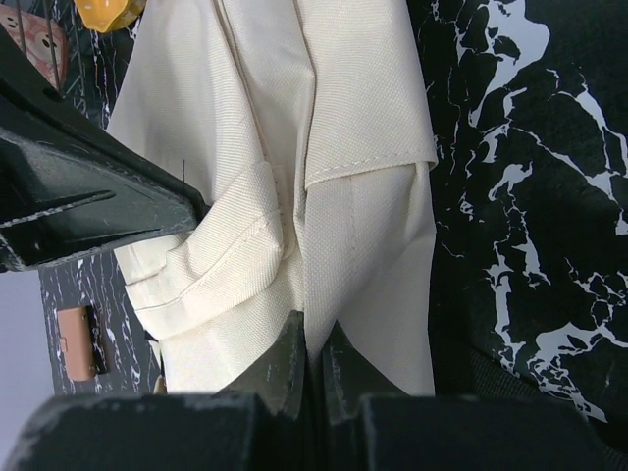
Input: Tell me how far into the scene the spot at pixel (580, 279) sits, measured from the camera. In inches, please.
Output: 5.9
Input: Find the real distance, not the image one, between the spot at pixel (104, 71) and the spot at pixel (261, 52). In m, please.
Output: 0.346
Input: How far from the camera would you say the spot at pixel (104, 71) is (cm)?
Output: 40.4
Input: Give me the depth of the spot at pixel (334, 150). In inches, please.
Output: 4.9
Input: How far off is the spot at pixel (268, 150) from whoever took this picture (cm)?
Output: 15.0
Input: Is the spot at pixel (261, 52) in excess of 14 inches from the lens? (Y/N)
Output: N.
